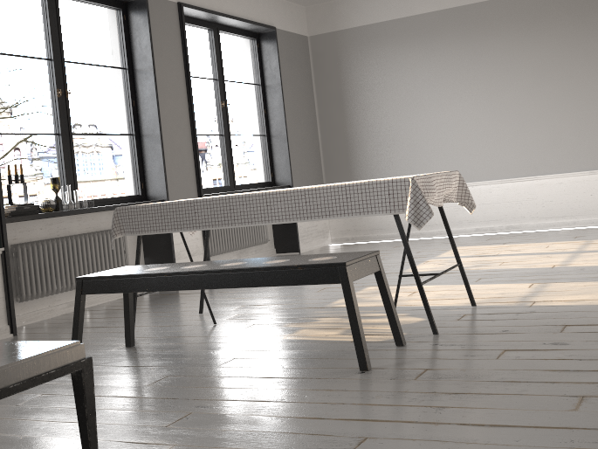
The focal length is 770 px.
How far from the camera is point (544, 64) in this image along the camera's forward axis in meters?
8.27

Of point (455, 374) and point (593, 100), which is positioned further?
point (593, 100)

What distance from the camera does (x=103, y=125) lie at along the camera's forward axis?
51.2m

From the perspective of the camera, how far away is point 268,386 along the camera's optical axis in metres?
3.23

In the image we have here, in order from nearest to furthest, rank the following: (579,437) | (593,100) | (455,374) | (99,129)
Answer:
(579,437) < (455,374) < (593,100) < (99,129)

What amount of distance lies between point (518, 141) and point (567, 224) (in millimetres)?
1056

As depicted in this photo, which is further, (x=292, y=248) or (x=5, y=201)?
(x=5, y=201)

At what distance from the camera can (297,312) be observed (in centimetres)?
495

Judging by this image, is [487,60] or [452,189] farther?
[487,60]

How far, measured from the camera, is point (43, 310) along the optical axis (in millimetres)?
5947

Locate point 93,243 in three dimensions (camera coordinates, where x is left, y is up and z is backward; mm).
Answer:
(1650, -146, -6322)

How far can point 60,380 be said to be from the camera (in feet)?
12.5

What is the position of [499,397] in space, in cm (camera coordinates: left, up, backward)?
(-70, -60, -271)

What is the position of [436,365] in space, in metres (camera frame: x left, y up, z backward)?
(-0.57, -0.58, -3.23)

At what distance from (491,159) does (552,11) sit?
1748mm

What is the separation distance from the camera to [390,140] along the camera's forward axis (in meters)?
9.20

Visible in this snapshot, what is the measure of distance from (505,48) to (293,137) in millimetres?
2626

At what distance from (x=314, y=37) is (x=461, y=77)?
1971mm

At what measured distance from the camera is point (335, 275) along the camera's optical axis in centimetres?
334

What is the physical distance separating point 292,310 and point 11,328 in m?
1.91

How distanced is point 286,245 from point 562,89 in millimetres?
3532

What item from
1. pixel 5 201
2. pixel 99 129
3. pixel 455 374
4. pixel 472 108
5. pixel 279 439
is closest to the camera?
pixel 279 439

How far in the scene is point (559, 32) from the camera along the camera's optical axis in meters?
8.16
